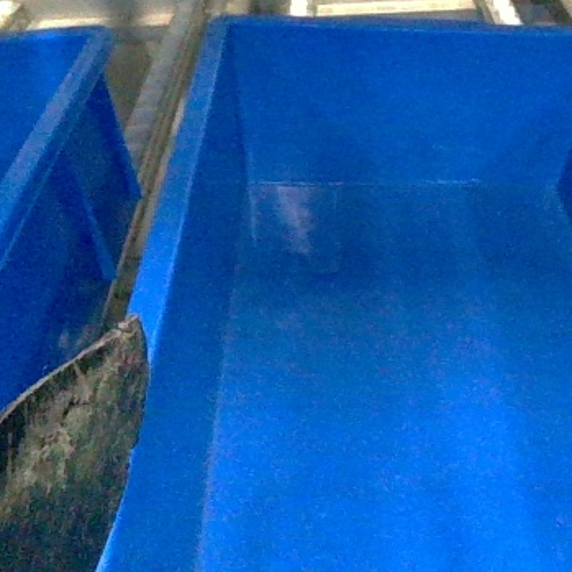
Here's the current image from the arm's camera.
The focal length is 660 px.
- Along the line the hand is pointing, how far ahead of the fingertips does the empty box @ (x=181, y=223) lie?
- 247 millimeters more.
- From the jaws, how far left or right is the empty box @ (x=181, y=223)?
- It comes to 109 millimeters to the left.
